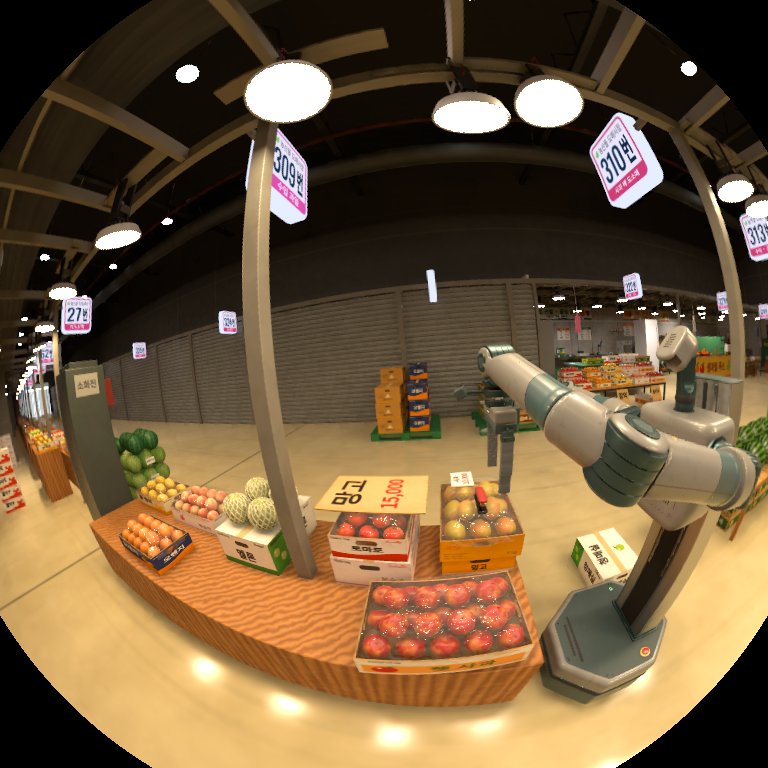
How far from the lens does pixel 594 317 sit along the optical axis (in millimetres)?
7291

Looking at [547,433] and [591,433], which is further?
[547,433]

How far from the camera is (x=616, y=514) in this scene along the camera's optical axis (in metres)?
1.40

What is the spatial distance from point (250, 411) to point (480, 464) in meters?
5.33

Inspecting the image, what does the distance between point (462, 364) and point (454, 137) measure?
7.89 metres

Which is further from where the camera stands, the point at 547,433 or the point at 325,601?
the point at 325,601

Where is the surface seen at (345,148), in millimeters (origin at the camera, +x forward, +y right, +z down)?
(6541, -1284, -7853)

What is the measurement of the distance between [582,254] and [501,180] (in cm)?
398.4

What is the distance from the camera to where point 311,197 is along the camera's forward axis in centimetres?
860.9

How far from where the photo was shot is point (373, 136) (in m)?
6.05

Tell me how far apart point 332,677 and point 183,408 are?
327.27 inches

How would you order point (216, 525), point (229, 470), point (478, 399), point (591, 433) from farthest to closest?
point (478, 399) > point (229, 470) > point (216, 525) > point (591, 433)

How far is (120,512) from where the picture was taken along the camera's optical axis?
1157mm

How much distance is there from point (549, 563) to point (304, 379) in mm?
5304

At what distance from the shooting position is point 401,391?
166.13 inches

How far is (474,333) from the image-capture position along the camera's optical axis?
4.85m

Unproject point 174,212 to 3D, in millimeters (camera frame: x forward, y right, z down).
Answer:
(5515, -6669, -5459)

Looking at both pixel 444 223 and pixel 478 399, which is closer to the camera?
pixel 478 399

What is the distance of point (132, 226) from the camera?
790mm

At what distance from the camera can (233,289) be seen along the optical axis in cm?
969.7

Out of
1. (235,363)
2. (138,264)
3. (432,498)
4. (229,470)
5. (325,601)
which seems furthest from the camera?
(138,264)

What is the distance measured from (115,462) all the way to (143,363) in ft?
27.48

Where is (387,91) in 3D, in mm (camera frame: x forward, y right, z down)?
(4096, 92, -7703)
